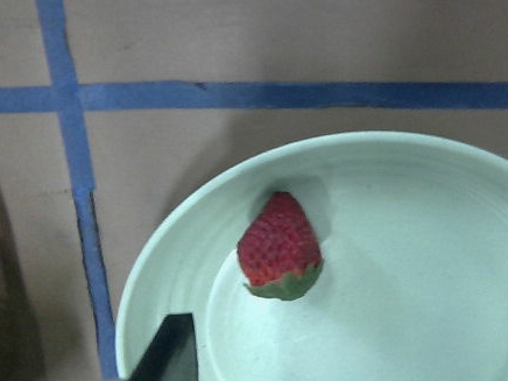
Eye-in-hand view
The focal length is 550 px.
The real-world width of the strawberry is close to 1 inch.
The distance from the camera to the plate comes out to 9 inches.
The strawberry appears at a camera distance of 7 inches.
